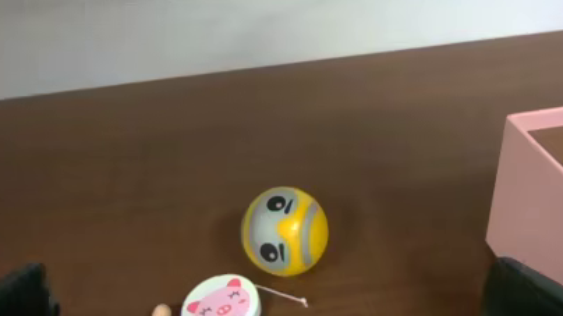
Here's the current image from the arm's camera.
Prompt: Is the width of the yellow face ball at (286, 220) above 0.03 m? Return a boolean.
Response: True

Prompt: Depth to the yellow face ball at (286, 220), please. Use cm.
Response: 28.2 cm.

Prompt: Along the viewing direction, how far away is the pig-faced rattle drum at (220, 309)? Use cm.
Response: 28.1 cm.

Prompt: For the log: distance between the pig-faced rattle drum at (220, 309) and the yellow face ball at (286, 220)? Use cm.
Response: 6.9 cm.

